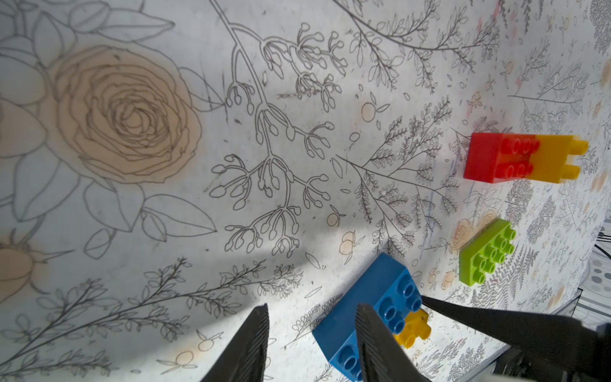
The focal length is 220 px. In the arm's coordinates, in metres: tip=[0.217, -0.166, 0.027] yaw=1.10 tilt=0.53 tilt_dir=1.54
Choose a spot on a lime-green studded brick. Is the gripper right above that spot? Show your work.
Lime-green studded brick: pixel (488, 250)
Spot straight below the gripper: (292, 286)
Error right in the image ~ 0.178 m
Error up in the image ~ -0.019 m (measured parallel to the ground, though from here the point appears above the landing spot)
Image right, in the arm's axes = (cos(yaw), sin(yaw)) = (cos(1.10), sin(1.10)) = (0.454, 0.891)
Image up, in the arm's axes = (-sin(yaw), cos(yaw)) = (-0.891, 0.454)
Move = error right * image right + error up * image up = 0.178 * (0.454, 0.891) + (-0.019) * (-0.891, 0.454) = (0.098, 0.150) m
Target = tip + move = (0.217, -0.166) + (0.098, 0.150) = (0.315, -0.016) m
Length of the move = sqrt(0.098**2 + 0.150**2) = 0.179 m
Lined up (within 0.02 m)? 0.179 >= 0.02, so no
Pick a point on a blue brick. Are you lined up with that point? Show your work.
Blue brick: pixel (385, 288)
Spot straight below the gripper: (292, 286)
Error right in the image ~ 0.050 m
Error up in the image ~ -0.007 m
Image right, in the arm's axes = (cos(yaw), sin(yaw)) = (cos(1.10), sin(1.10)) = (0.454, 0.891)
Image up, in the arm's axes = (-sin(yaw), cos(yaw)) = (-0.891, 0.454)
Move = error right * image right + error up * image up = 0.050 * (0.454, 0.891) + (-0.007) * (-0.891, 0.454) = (0.029, 0.041) m
Target = tip + move = (0.217, -0.166) + (0.029, 0.041) = (0.246, -0.125) m
Length of the move = sqrt(0.029**2 + 0.041**2) = 0.050 m
Lined up (within 0.02 m)? 0.050 >= 0.02, so no
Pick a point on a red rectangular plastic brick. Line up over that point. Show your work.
Red rectangular plastic brick: pixel (499, 153)
Spot straight below the gripper: (292, 286)
Error right in the image ~ 0.141 m
Error up in the image ~ 0.060 m
Image right, in the arm's axes = (cos(yaw), sin(yaw)) = (cos(1.10), sin(1.10)) = (0.454, 0.891)
Image up, in the arm's axes = (-sin(yaw), cos(yaw)) = (-0.891, 0.454)
Move = error right * image right + error up * image up = 0.141 * (0.454, 0.891) + 0.060 * (-0.891, 0.454) = (0.011, 0.153) m
Target = tip + move = (0.217, -0.166) + (0.011, 0.153) = (0.228, -0.013) m
Length of the move = sqrt(0.011**2 + 0.153**2) = 0.153 m
Already lined up (within 0.02 m)? 0.153 >= 0.02, so no
